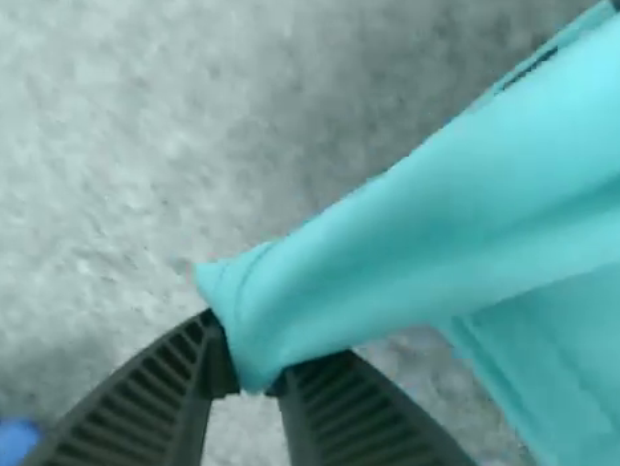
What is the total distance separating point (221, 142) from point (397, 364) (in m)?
0.103

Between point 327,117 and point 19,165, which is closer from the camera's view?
point 327,117

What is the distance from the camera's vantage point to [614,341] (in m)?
0.170

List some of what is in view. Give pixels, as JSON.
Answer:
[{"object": "teal shirt", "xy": [495, 221]}]

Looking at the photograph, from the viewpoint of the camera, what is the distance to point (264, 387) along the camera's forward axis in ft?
0.394

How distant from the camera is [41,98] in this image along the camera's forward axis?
247mm

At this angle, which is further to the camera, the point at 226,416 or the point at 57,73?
the point at 57,73

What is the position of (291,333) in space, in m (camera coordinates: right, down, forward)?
(-0.004, 0.020, 0.118)

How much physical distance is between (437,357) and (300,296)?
0.099 metres

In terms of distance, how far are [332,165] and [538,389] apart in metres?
0.097

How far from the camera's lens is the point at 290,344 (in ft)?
0.386

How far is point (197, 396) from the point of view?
107 mm

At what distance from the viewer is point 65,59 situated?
0.245m

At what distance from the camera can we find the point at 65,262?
0.784ft

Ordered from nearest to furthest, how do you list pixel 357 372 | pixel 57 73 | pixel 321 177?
pixel 357 372
pixel 321 177
pixel 57 73

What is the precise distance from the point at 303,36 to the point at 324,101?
0.026m

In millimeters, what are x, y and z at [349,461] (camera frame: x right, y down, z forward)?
(6, 34, 90)

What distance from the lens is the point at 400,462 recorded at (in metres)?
0.087
